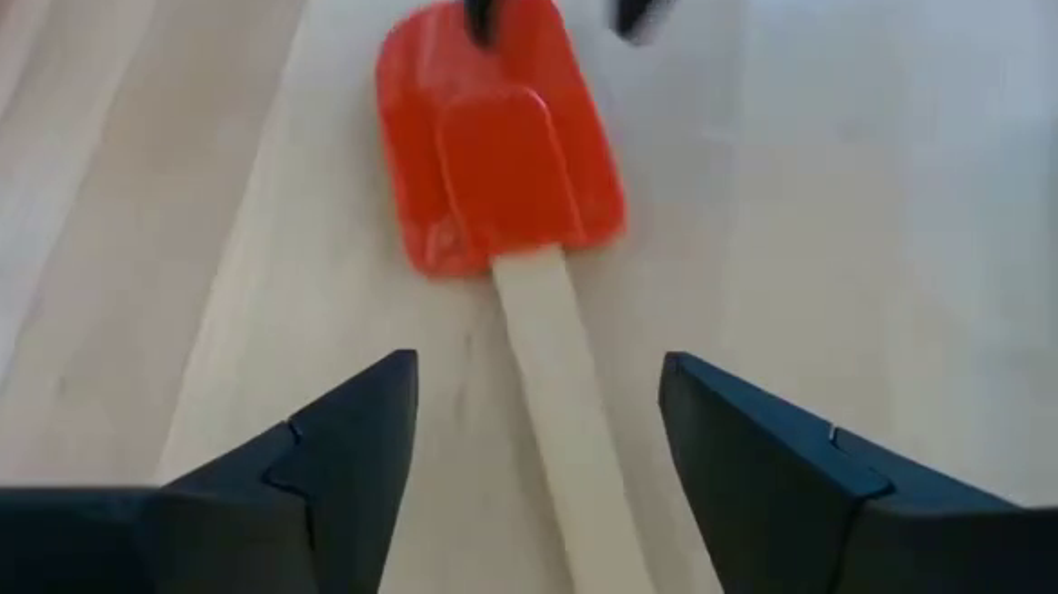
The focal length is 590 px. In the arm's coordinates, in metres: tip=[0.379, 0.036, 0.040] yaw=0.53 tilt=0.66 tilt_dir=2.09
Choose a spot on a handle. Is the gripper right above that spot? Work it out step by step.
Handle: pixel (553, 415)
Going straight down, the gripper lands at: (520, 403)
Offset right in the picture ≈ 0.009 m
Offset up in the picture ≈ -0.003 m
Picture right, in the arm's axes = (cos(yaw), sin(yaw)) = (cos(0.53), sin(0.53)) = (0.863, 0.506)
Picture up, in the arm's axes = (-sin(yaw), cos(yaw)) = (-0.506, 0.863)
Move = offset right * picture right + offset up * picture up = 0.009 * (0.863, 0.506) + (-0.003) * (-0.506, 0.863) = (0.009, 0.002) m
Target = tip + move = (0.379, 0.036) + (0.009, 0.002) = (0.388, 0.038) m
Distance to move = sqrt(0.009^2 + 0.002^2) = 0.009 m
Lined up (within 0.02 m)? 0.009 < 0.02, so yes
